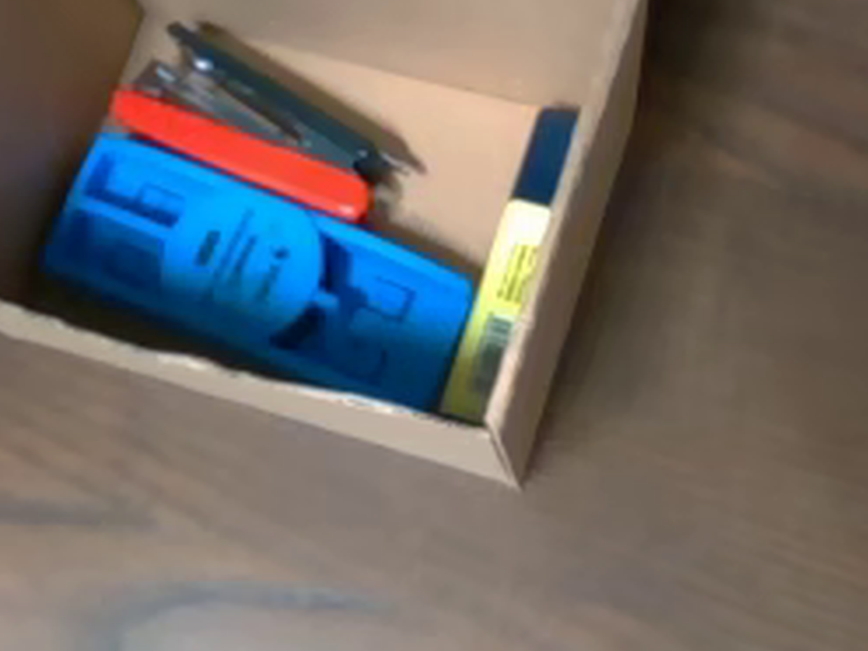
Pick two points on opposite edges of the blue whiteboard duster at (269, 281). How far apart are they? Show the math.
Physical span ≈ 14.3 cm
Opposite edges: (68, 199), (454, 356)
Apparent span = sqrt((454 - 68)^2 + (356 - 199)^2) = 417 px
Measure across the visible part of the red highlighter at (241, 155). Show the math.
Physical span ≈ 9.7 cm
Opposite edges: (113, 106), (368, 204)
Apparent span = sqrt((368 - 113)^2 + (204 - 106)^2) = 273 px
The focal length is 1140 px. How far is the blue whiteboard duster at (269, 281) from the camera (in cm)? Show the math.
Depth = focal length * physical span / apparent span = 1140 * 14.3 / 417 = 39.1 cm
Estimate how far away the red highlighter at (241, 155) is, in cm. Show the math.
Depth = focal length * physical span / apparent span = 1140 * 9.7 / 273 = 40.5 cm
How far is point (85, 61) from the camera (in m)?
0.392
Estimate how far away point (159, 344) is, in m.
0.403
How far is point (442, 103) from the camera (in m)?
0.400
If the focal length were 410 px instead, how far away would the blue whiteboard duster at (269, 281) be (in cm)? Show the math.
Depth = focal length * physical span / apparent span = 410 * 14.3 / 417 = 14.1 cm
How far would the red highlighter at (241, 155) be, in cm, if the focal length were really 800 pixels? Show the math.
Depth = focal length * physical span / apparent span = 800 * 9.7 / 273 = 28.4 cm
